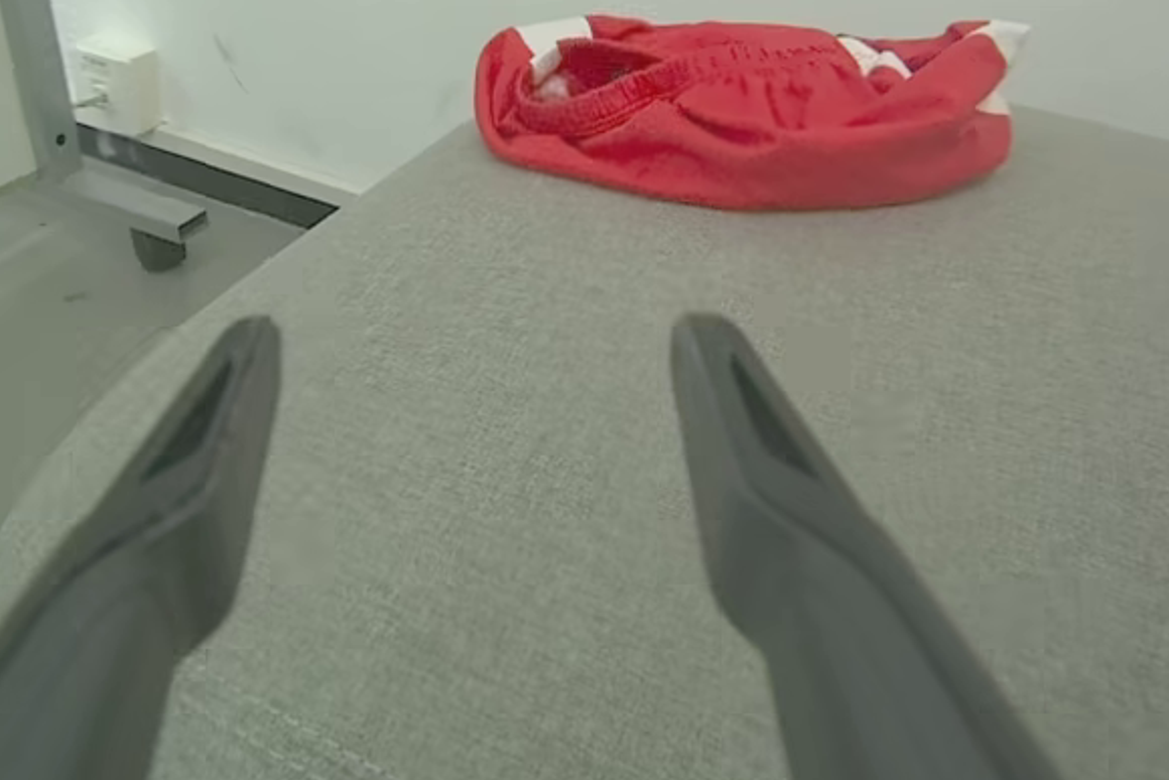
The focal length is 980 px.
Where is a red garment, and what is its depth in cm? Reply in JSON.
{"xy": [728, 113], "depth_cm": 39.8}
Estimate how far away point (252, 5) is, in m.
0.952
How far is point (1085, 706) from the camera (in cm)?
22.5
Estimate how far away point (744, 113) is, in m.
0.396
